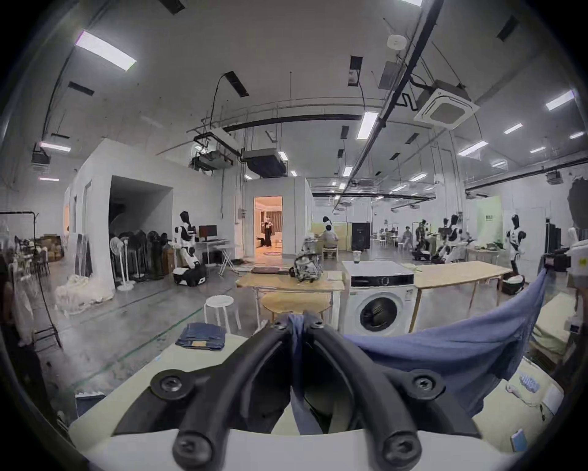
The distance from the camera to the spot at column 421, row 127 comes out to 4.74 m.
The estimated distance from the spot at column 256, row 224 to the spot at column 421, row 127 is 7.82 m.
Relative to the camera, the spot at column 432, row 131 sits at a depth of 4.65 m.
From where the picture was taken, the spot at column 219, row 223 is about 6.01 m away.
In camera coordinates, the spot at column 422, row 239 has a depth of 5.50 m.
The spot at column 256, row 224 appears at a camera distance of 6.79 m.
